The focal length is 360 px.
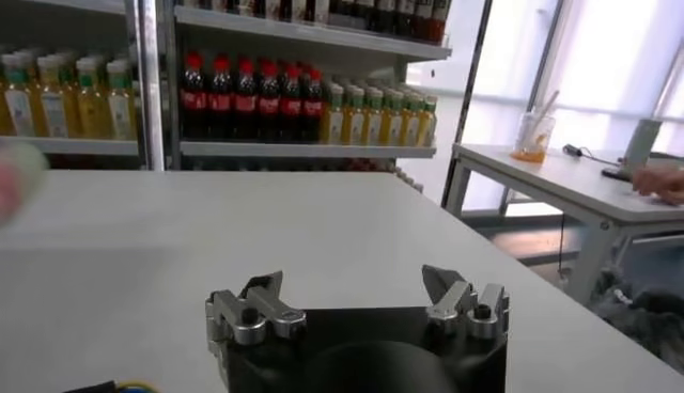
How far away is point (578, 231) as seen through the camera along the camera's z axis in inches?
101.95

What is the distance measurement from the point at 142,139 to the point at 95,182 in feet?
1.380

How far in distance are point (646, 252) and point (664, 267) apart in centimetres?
16.0

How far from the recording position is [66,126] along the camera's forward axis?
918 millimetres

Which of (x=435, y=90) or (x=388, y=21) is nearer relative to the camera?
(x=388, y=21)

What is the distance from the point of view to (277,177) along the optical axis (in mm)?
639

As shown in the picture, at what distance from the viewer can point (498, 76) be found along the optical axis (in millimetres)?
2104

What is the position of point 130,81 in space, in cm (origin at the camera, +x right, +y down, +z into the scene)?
(-58.6, -32.3, 95.5)

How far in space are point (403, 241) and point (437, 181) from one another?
1660 millimetres

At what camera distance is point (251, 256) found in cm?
39.1

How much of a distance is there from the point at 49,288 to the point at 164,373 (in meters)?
0.153

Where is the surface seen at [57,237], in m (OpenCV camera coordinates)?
(-0.309, 0.040, 0.375)

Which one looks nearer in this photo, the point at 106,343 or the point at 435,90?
the point at 106,343

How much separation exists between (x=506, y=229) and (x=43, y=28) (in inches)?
103.12

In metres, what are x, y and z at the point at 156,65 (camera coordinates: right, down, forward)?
(-0.452, -0.321, 0.837)

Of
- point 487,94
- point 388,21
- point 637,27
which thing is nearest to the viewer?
point 388,21

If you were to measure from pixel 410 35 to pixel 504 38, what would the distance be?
1122mm

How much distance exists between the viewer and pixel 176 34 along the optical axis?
0.931 metres

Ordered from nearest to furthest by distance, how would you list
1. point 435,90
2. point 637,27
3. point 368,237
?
1. point 368,237
2. point 435,90
3. point 637,27

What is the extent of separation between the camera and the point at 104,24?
115.2 centimetres

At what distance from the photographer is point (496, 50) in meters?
2.029

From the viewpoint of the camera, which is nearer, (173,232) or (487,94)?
(173,232)

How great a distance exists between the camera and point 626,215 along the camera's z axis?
710 mm
